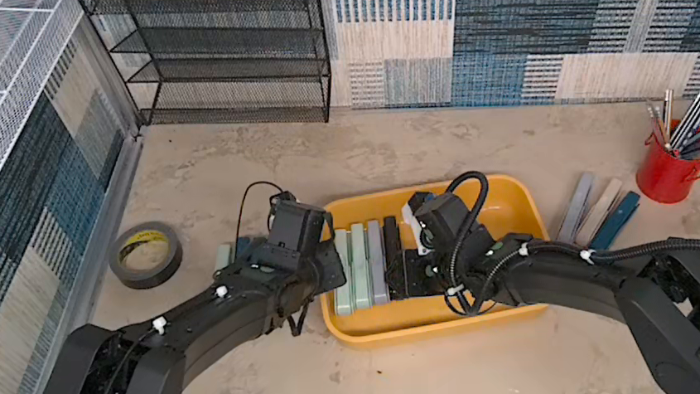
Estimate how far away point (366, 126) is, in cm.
122.2
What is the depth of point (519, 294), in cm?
70.0
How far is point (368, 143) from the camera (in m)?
1.18
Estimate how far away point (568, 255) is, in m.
0.65
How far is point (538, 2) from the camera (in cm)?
109.9
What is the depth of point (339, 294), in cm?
94.3
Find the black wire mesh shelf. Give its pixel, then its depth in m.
(195, 28), 1.119 m
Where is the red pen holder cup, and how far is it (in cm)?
(663, 176), 105.1 cm
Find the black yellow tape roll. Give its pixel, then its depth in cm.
(144, 257), 103.0 cm
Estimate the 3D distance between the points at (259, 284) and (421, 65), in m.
0.65
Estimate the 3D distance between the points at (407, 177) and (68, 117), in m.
0.58
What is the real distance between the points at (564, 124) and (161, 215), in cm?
75.7
